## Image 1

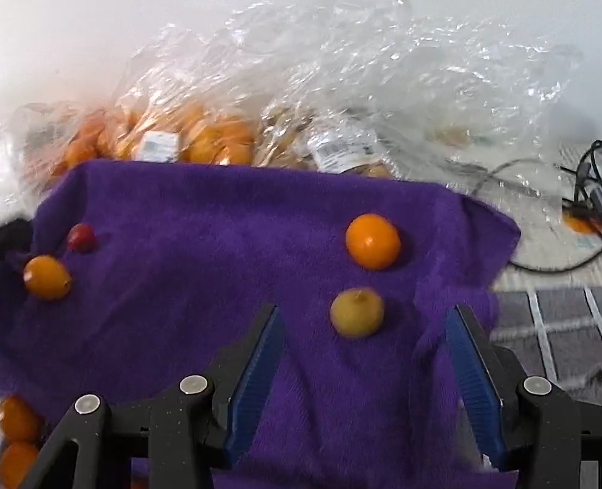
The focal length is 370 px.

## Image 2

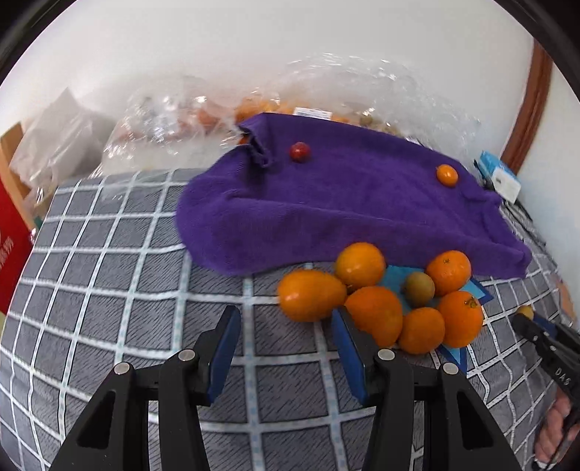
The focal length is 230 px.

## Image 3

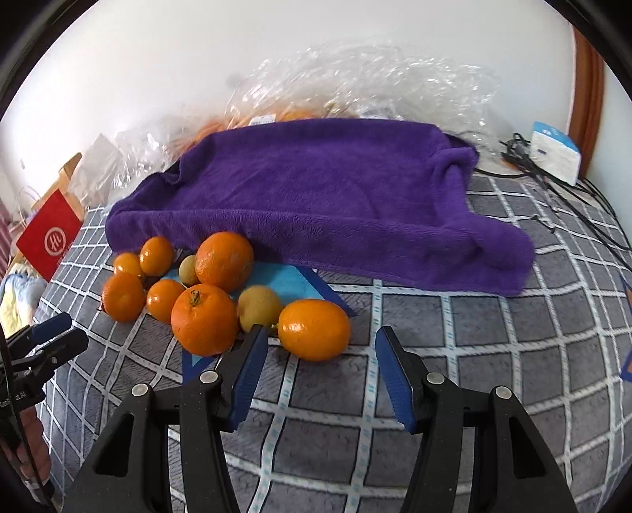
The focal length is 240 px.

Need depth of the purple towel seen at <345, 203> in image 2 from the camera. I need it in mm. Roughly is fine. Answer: Approximately 207 mm.
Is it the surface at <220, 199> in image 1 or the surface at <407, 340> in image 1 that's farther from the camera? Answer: The surface at <220, 199> in image 1.
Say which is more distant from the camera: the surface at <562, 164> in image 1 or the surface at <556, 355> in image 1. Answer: The surface at <562, 164> in image 1.
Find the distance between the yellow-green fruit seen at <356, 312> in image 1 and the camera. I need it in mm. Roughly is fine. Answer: Approximately 188 mm.
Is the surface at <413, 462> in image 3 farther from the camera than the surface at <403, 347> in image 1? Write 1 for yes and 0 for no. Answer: 0
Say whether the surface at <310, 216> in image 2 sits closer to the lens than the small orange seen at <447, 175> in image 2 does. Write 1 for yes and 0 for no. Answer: 1
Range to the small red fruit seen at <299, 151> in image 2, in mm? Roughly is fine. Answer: Approximately 239 mm.
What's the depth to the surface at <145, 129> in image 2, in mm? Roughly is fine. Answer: Approximately 216 mm.
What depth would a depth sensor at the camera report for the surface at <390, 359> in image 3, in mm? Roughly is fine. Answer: Approximately 86 mm.
